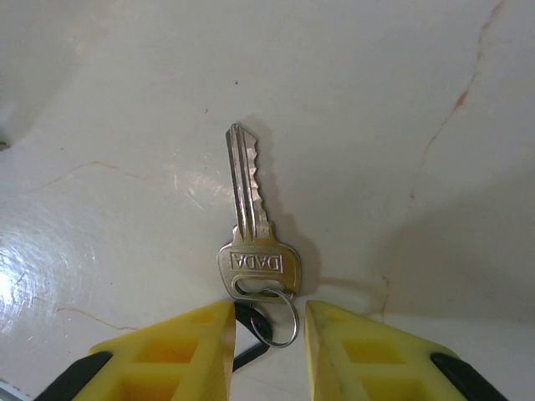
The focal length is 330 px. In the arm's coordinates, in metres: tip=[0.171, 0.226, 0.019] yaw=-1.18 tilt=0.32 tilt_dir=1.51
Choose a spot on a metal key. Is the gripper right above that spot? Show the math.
Metal key: pixel (255, 256)
Going straight down, the gripper lands at: (276, 305)
Offset right in the image ~ -0.007 m
Offset up in the image ~ 0.016 m
Image right, in the arm's axes = (cos(yaw), sin(yaw)) = (cos(-1.18), sin(-1.18)) = (0.381, -0.925)
Image up, in the arm's axes = (-sin(yaw), cos(yaw)) = (0.925, 0.381)
Move = offset right * image right + offset up * image up = -0.007 * (0.381, -0.925) + 0.016 * (0.925, 0.381) = (0.012, 0.013) m
New position = tip + move = (0.171, 0.226) + (0.012, 0.013) = (0.183, 0.239) m
Length of the move = sqrt(0.012**2 + 0.013**2) = 0.018 m
Lined up (within 0.02 m)? 0.018 < 0.02, so yes
